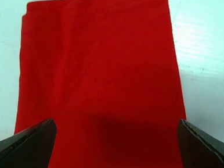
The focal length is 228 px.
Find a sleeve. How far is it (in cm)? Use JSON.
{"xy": [103, 44], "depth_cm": 19.4}
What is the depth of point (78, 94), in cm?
20.3
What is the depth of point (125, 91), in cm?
19.6
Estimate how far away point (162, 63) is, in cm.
18.8
